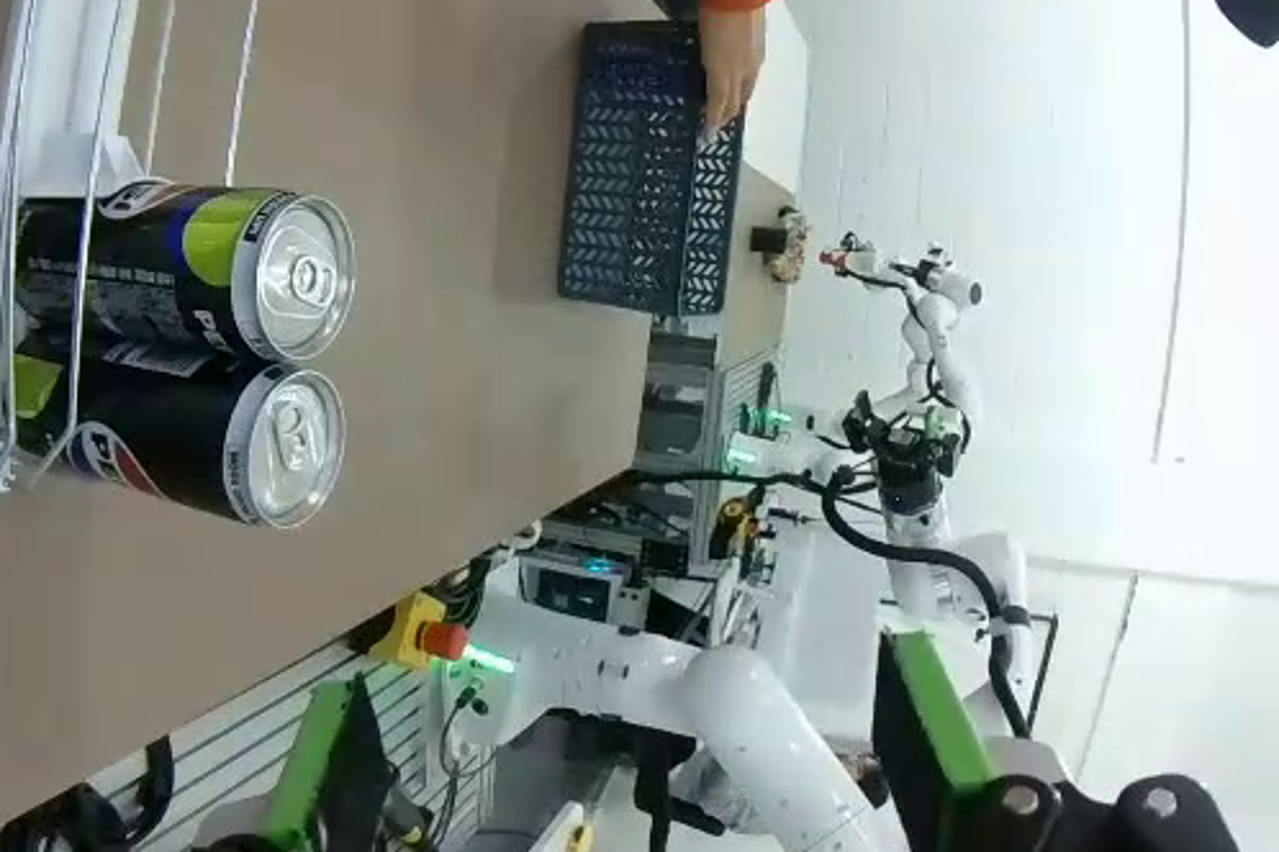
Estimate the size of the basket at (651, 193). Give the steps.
Physical size ~ 27.7 cm
Edge pixels: (640, 310), (669, 24)
Apparent size = sqrt((669 - 640)**2 + (310 - 24)**2) = 287 px
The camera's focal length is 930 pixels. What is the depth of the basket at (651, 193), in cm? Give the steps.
Distance from the camera = focal length * physical size / apparent size = 930 * 27.7 / 287 = 89.8 cm
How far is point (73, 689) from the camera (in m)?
0.387
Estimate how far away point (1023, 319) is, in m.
4.116
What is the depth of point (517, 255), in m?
0.806
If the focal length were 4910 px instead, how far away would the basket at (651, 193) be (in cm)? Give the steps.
Distance from the camera = focal length * physical size / apparent size = 4910 * 27.7 / 287 = 473.9 cm
